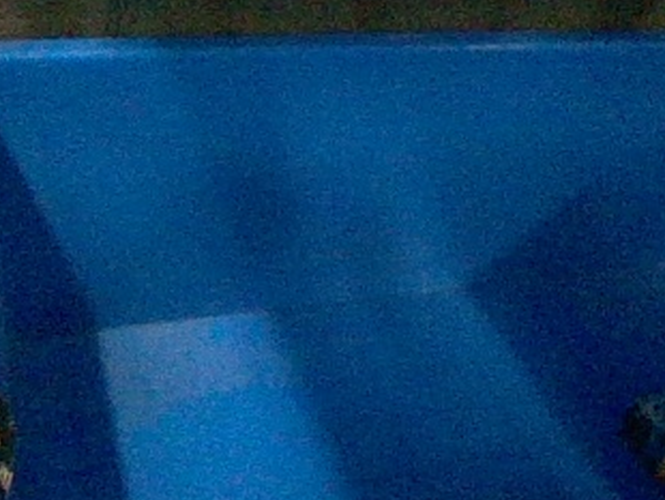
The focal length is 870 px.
**Has the surface at x=174, y=74 got more than 20 cm of space between it and the camera?**
yes

**How far away from the viewer does the surface at x=39, y=33 sit? Reply in plain English.**
37.7 cm or so.

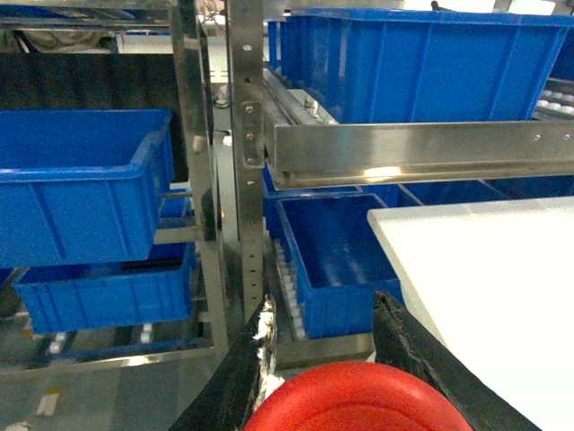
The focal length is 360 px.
**Has the red button at x=359, y=399 got more than 4 cm of space between it and the camera?**
yes

**How far away from the viewer does the surface at x=395, y=47 sit? Reply in plain English.**
48.7 cm or so.

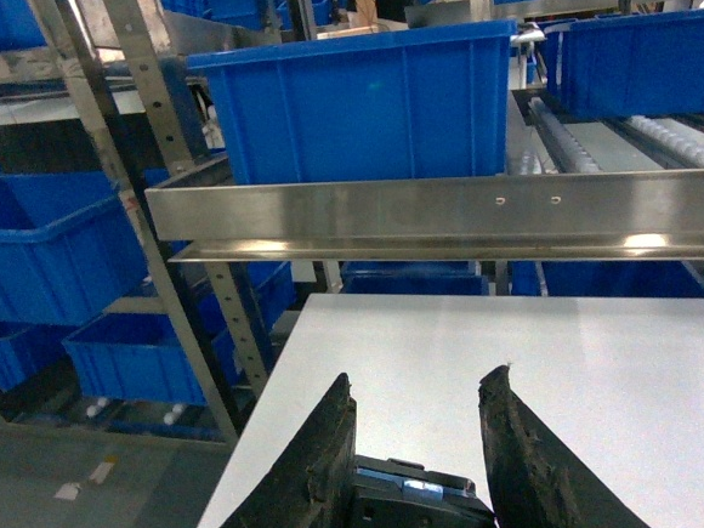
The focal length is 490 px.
**Has the surface at x=365, y=92 got more than 70 cm of space between it and the camera?**
no

**How far away from the viewer does the surface at x=495, y=205 sit? Reply in plain English.**
51.6 cm or so.

